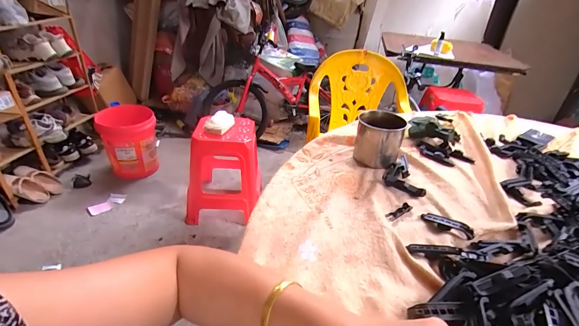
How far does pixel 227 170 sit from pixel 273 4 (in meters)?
1.544

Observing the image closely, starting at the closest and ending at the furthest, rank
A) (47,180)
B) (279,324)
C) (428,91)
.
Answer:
(279,324) → (47,180) → (428,91)

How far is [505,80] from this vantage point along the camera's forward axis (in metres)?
2.324

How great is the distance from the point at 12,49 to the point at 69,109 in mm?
370

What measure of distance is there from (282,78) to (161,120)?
0.935m

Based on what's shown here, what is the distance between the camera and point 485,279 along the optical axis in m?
0.334

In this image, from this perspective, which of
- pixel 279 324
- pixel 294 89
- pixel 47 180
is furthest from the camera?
pixel 294 89

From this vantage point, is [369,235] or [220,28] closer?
[369,235]

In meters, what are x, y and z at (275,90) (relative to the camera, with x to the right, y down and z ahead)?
(-0.104, -0.544, 2.148)

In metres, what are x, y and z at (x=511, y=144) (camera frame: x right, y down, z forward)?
(0.516, -0.043, 0.668)

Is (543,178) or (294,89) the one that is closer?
(543,178)

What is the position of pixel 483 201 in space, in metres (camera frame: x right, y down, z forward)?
(0.341, 0.067, 0.504)

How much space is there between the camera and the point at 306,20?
8.770 feet

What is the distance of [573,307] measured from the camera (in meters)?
0.291

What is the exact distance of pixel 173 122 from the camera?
209.7cm

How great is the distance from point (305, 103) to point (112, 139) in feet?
4.346

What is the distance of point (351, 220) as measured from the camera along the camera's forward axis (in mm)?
447

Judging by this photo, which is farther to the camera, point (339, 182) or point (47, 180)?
point (47, 180)

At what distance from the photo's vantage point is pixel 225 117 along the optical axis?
1307mm

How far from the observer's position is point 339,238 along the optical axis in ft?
1.367

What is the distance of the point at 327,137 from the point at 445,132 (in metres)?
0.258

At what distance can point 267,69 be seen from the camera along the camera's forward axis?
2.061 m

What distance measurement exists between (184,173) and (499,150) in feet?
5.067
